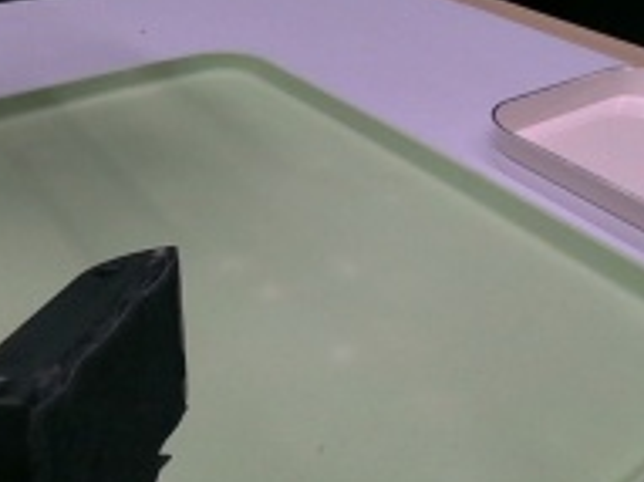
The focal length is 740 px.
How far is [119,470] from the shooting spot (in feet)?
0.263

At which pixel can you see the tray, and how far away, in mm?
[352,335], 272 mm

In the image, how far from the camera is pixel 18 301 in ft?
0.961

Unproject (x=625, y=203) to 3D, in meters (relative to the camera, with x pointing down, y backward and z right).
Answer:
(-0.018, -0.337, 0.145)

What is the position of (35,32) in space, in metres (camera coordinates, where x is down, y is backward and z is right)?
(-0.156, -0.565, -0.212)

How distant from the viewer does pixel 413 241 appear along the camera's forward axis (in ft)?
1.056

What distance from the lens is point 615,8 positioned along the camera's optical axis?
5.530ft

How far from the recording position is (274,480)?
8.70 inches

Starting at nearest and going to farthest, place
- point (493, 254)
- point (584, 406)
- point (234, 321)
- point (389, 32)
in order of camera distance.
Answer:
point (584, 406) < point (234, 321) < point (493, 254) < point (389, 32)

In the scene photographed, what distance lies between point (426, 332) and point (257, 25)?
1.241ft

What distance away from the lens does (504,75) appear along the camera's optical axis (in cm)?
49.3

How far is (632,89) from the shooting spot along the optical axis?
0.463 m

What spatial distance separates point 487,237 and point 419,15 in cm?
33.9

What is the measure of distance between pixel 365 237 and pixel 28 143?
19.7 cm

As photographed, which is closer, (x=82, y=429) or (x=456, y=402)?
(x=82, y=429)

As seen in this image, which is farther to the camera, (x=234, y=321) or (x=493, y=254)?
(x=493, y=254)

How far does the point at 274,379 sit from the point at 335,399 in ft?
0.075

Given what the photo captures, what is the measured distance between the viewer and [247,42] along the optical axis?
0.550 meters
